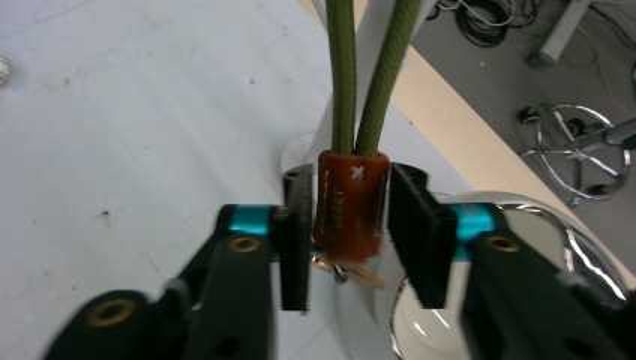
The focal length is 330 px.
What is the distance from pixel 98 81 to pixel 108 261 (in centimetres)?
14.4

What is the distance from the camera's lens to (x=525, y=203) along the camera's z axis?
0.569ft

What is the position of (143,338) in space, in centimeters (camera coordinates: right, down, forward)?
(-2.7, 2.5, 5.0)

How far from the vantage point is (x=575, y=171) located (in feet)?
3.290

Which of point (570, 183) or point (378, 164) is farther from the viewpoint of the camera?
point (570, 183)

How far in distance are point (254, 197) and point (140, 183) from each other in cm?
8.5

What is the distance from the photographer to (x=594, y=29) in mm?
1355

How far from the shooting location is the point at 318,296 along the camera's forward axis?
0.244m

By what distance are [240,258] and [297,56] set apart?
0.270 metres

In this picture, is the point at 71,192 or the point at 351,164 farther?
the point at 71,192

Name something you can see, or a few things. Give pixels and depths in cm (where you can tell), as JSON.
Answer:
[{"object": "doubled olive cord", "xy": [341, 74]}, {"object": "red-brown tag", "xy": [350, 203], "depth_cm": 9.3}]

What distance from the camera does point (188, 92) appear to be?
10.68 inches

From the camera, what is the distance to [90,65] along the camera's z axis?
0.864ft

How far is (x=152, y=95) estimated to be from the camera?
265 mm

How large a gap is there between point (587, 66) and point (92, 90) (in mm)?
1654

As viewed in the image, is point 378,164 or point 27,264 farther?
point 27,264

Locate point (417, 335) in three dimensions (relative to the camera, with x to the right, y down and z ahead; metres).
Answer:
(0.073, 0.113, 0.235)

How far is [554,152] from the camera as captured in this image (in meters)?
0.979
